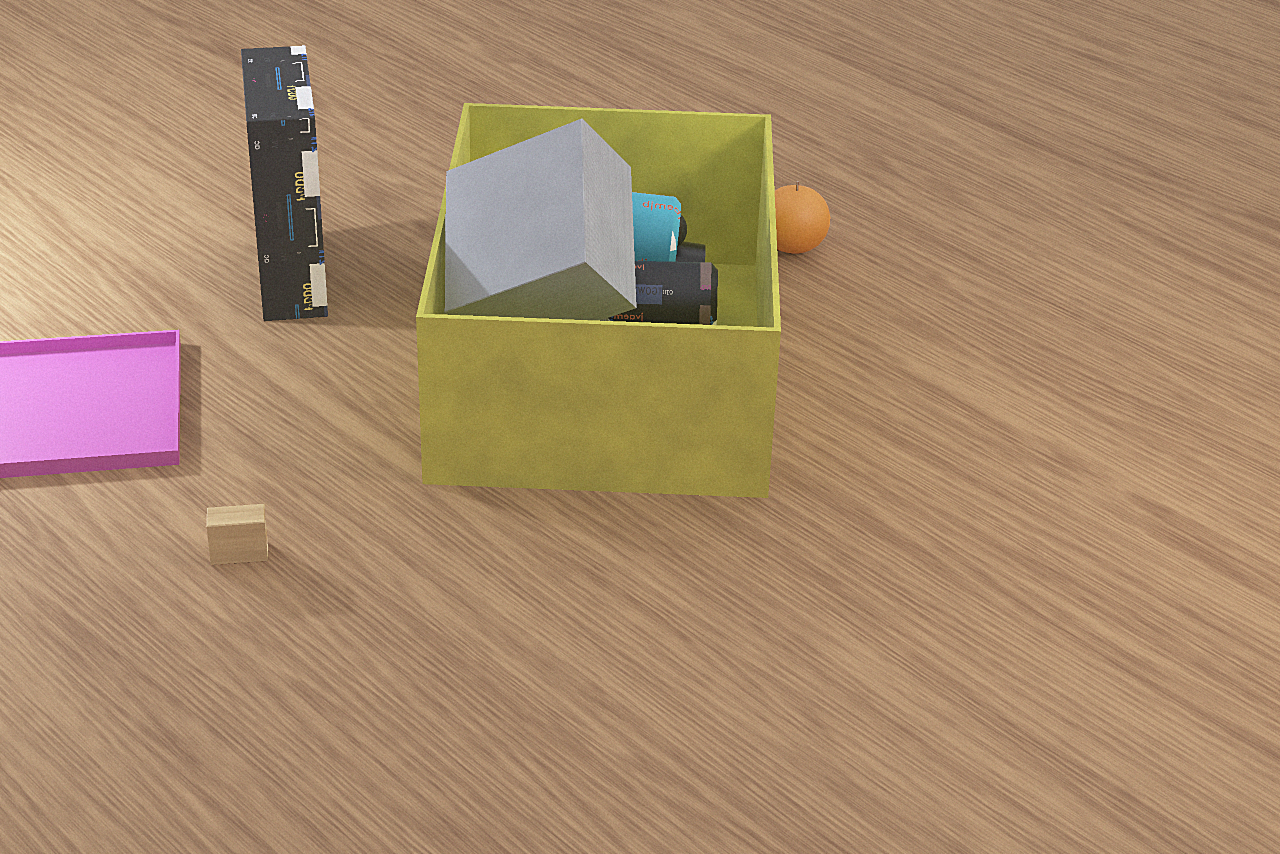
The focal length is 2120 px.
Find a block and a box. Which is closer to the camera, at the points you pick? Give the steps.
Block: pixel (237, 534), depth ~ 172.5 cm
Box: pixel (285, 182), depth ~ 197.2 cm
Compare the depths: 172.5 < 197.2
Closer: block
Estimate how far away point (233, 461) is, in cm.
186.0
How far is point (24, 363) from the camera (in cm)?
197.4
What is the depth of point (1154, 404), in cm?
197.4
